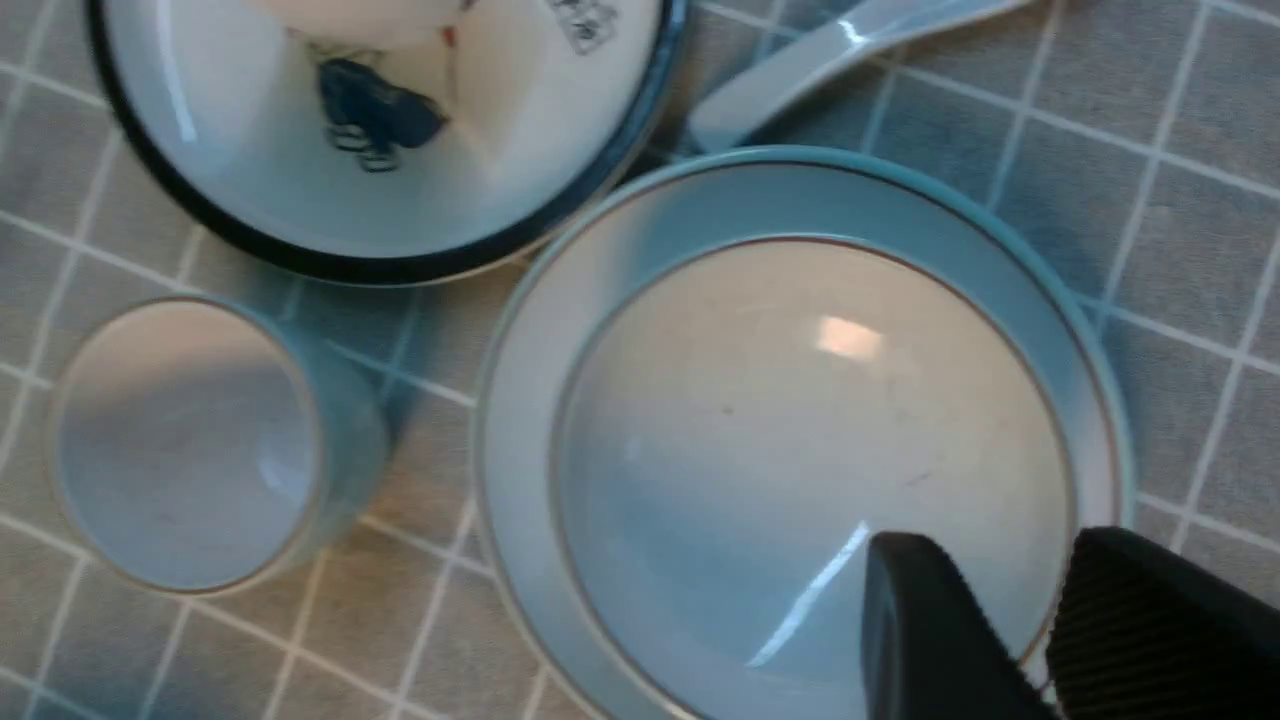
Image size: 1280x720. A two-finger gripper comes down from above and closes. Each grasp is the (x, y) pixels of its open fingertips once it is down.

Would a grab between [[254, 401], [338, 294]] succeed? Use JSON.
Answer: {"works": true}

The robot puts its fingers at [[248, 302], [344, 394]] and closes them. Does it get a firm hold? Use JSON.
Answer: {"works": false, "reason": "too_narrow"}

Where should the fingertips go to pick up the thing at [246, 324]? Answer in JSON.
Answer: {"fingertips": [[220, 266], [226, 372]]}

